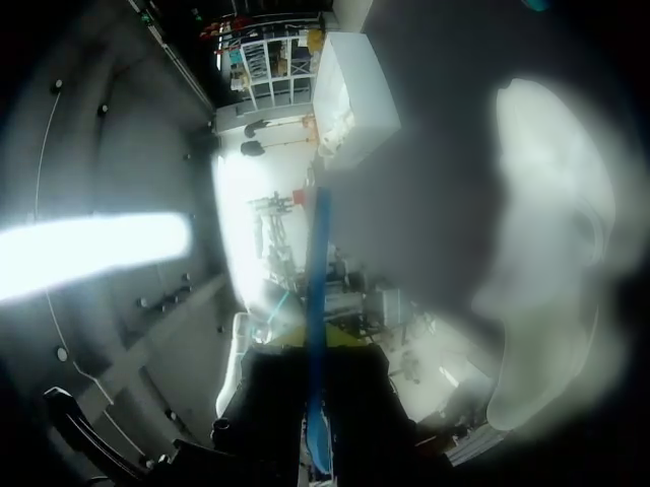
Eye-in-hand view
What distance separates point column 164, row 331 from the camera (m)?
2.12 metres.
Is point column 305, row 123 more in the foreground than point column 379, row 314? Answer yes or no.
No.
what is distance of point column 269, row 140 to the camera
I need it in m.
4.57 metres.
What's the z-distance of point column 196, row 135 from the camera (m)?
4.17 metres.
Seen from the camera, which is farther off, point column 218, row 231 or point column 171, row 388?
Point column 218, row 231.
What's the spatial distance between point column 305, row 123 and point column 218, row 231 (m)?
3.34 metres.
